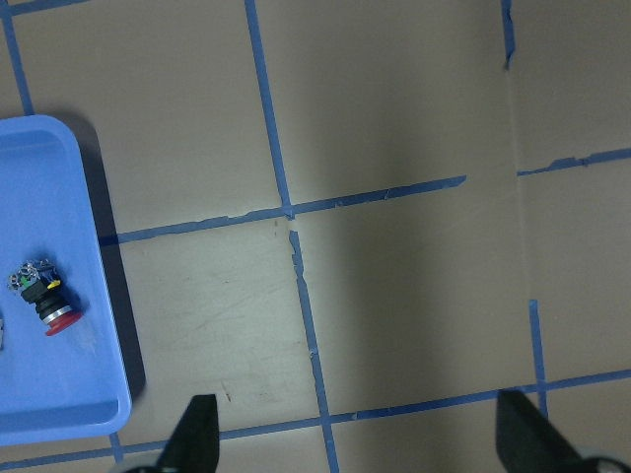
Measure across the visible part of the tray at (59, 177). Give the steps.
Real size ≈ 32.7 cm
Opposite edges: (65, 126), (65, 438)
Size in pixels = 438 - 126 = 312 px
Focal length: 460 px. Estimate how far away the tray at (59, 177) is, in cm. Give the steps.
Depth = focal length · real size / size in pixels = 460 · 32.7 / 312 = 48.2 cm
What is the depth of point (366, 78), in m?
0.453
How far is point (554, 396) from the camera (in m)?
0.506
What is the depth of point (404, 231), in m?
0.477
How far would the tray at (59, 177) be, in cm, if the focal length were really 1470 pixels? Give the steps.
Depth = focal length · real size / size in pixels = 1470 · 32.7 / 312 = 154.1 cm
